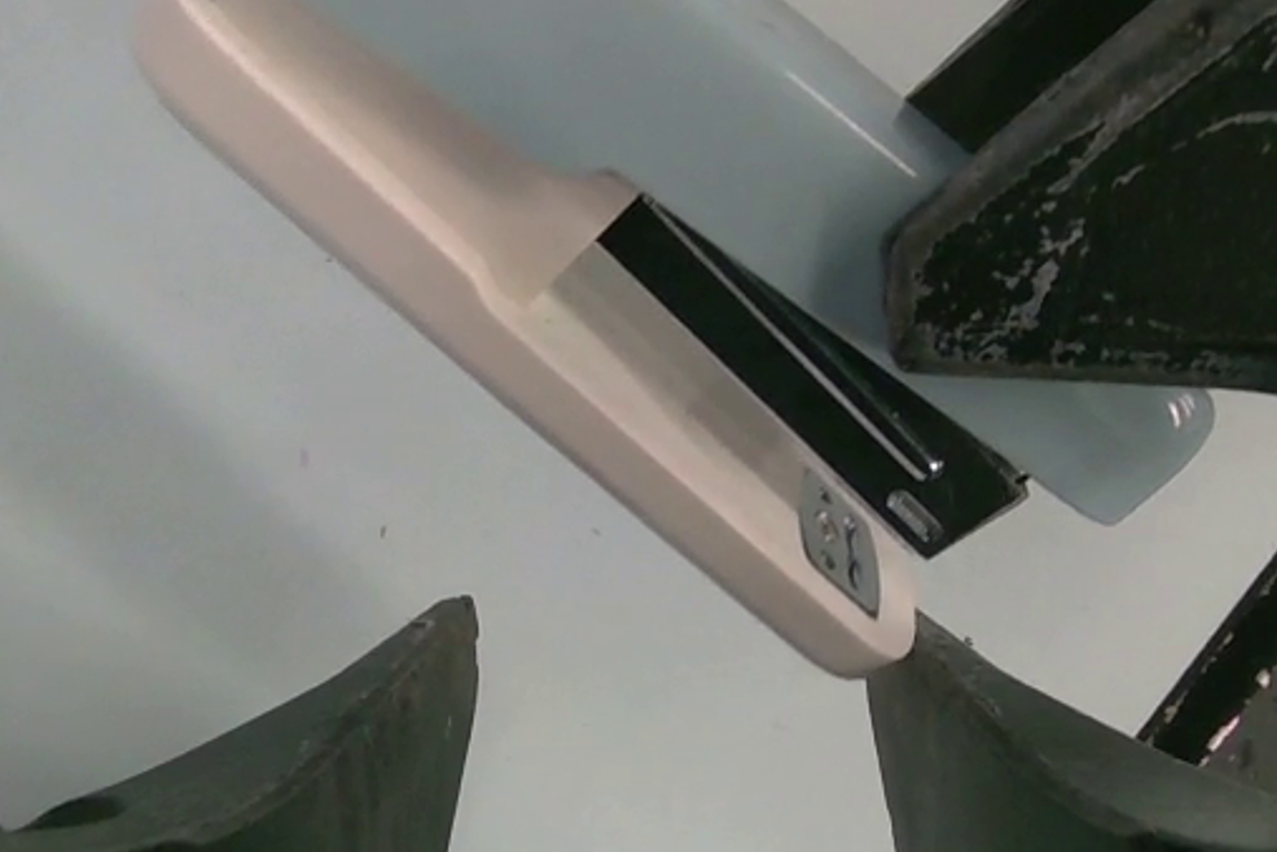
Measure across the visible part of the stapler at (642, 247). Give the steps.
Real span ~ 4.3 cm
Endpoints: (509, 406), (823, 35)
Apparent span = sqrt((823 - 509)**2 + (406 - 35)**2) = 486 px
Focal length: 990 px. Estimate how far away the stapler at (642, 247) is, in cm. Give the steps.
Distance = focal length * real span / apparent span = 990 * 4.3 / 486 = 8.8 cm
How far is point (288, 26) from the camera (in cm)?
8.0
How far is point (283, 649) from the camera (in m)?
0.244
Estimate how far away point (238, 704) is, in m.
0.242
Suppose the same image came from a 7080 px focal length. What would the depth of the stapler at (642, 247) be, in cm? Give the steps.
Distance = focal length * real span / apparent span = 7080 * 4.3 / 486 = 62.6 cm
